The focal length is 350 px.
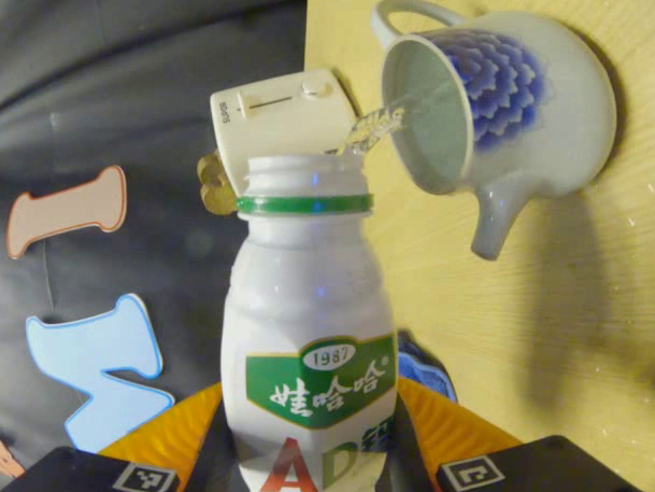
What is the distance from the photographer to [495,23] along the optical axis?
0.279 ft

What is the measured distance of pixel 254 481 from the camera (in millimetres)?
99

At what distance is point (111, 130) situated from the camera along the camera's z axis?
55.7 centimetres

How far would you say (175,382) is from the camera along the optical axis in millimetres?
490

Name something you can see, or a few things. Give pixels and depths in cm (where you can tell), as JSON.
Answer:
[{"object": "white water bottle", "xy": [307, 355]}, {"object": "teapot", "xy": [506, 108], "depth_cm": 8.5}, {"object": "toaster", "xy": [284, 118], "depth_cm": 33.5}]

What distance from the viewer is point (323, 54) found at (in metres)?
0.42

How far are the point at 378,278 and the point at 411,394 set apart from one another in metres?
0.06

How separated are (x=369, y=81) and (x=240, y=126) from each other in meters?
0.14

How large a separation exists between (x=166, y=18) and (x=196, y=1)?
0.227 feet

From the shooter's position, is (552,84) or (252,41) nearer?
(552,84)

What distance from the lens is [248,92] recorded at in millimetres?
339

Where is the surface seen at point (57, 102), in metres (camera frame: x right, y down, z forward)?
(-0.598, -0.360, 0.523)

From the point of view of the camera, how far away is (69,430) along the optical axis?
1.458 ft

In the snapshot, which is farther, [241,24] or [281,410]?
[241,24]

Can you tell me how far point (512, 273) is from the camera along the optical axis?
8.08 inches

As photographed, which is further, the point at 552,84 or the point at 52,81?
the point at 52,81

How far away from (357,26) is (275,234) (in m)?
0.32

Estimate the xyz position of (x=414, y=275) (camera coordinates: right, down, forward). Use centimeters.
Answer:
(10.3, 3.9, 39.6)
